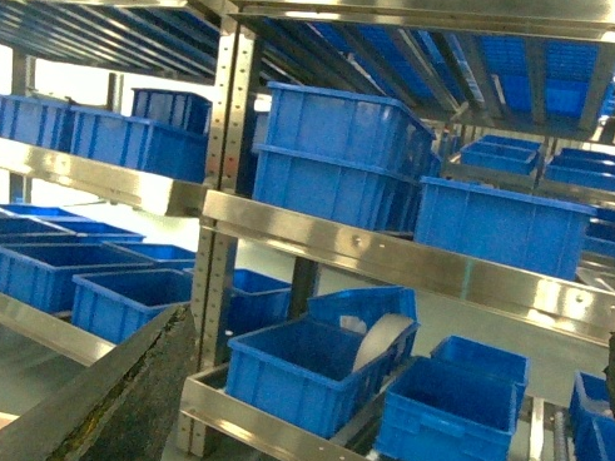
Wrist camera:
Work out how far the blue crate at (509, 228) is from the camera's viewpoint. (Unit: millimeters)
1078
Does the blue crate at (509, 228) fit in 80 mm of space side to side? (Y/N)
N
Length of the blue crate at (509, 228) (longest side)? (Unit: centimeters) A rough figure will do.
34
